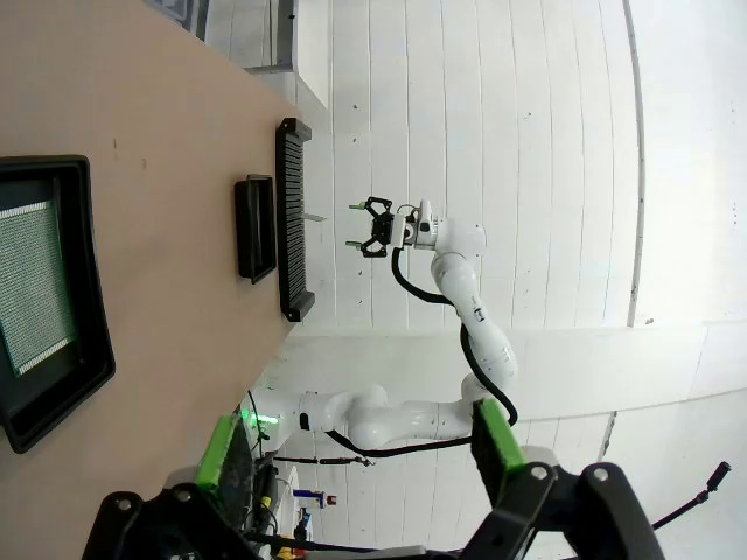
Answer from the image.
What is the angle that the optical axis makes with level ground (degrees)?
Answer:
3 degrees.
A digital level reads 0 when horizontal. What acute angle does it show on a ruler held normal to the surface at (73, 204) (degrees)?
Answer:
4 degrees.
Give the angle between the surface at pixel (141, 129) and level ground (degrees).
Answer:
0 degrees.
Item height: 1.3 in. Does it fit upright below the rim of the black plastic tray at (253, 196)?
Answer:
No.
